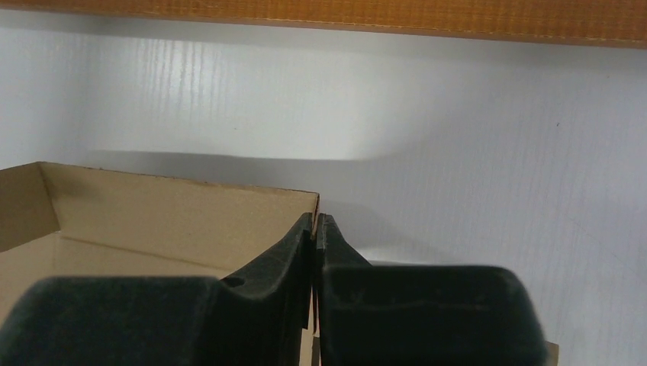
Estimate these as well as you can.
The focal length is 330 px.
1. If you measured straight from pixel (548, 252) to pixel (49, 190) with a ruler, what would you get? Report lengths in cm. Tell me briefly.
Close to 27.4 cm.
2. Which of pixel (135, 311) or pixel (49, 190) is the shorter distance from the camera? Tell me briefly.
The nearer one is pixel (135, 311).
3. If I'm looking through this camera, how far away is pixel (165, 219)? Report lengths in cm. Tell me briefly.
I'd say 18.2 cm.
4. What's the camera's distance to pixel (548, 252)? Report lengths in cm. Tell me briefly.
Pixel (548, 252) sits about 16.4 cm away.
5. Guess how far pixel (149, 134) is from the lens. Report lengths in cm. Tell me briefly.
Maybe 19.1 cm.
6. Find the distance between pixel (540, 261) and the camera. Report lengths in cm. Tell me briefly.
I'd say 16.5 cm.
